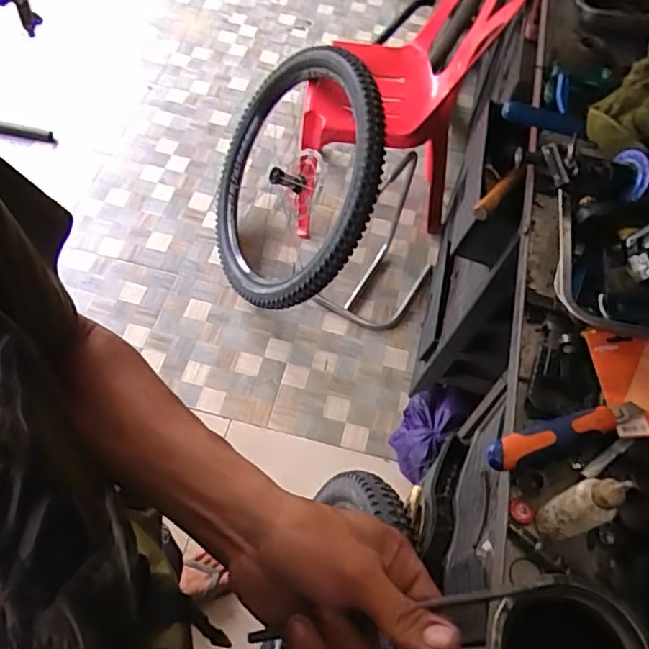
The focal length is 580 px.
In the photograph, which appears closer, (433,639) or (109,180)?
(433,639)

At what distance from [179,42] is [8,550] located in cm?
239.4

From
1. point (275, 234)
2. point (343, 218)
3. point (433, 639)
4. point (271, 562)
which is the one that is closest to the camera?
point (433, 639)

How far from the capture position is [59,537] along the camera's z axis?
12.53 inches

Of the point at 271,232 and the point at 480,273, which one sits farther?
the point at 271,232

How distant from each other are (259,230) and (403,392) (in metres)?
0.683

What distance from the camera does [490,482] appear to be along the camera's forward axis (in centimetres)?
73.4

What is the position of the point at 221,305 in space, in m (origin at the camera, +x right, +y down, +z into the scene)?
(-0.306, -0.057, 1.723)

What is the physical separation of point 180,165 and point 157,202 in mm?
203

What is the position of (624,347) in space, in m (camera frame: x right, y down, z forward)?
(0.345, 0.026, 0.666)

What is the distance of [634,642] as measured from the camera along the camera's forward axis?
20.79 inches

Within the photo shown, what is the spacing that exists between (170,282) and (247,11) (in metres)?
1.374

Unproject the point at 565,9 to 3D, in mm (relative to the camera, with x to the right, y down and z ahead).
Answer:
(450, -589, 1082)

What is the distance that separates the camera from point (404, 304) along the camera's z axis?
1793mm

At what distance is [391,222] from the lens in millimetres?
1970

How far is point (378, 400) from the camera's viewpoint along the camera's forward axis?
1594mm

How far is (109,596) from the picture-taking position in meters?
0.381

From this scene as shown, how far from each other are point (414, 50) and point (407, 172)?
34.3cm

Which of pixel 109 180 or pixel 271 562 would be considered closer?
pixel 271 562

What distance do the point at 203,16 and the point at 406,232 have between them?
1.337 meters

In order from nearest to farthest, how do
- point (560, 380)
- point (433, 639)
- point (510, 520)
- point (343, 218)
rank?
point (433, 639)
point (510, 520)
point (560, 380)
point (343, 218)

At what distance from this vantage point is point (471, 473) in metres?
0.867

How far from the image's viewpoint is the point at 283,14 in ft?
7.964
